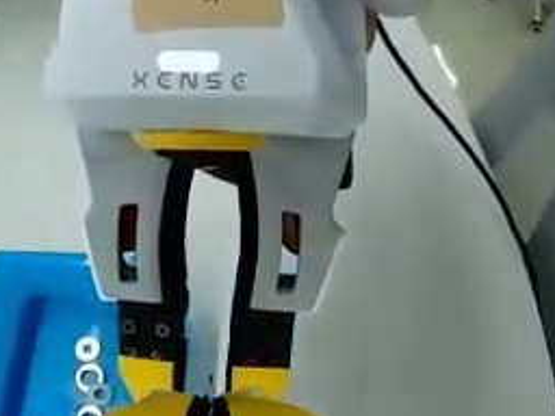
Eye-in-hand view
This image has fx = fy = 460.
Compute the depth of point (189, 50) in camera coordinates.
69 mm
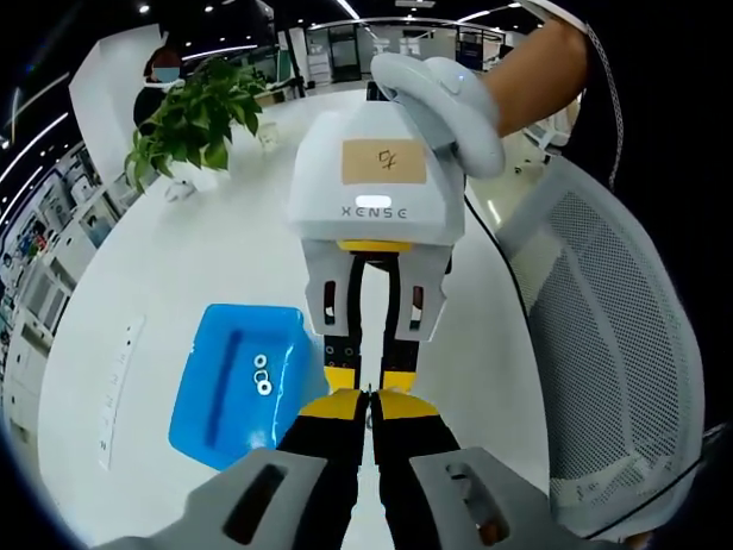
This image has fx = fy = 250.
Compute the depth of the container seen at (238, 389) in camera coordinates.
228 mm
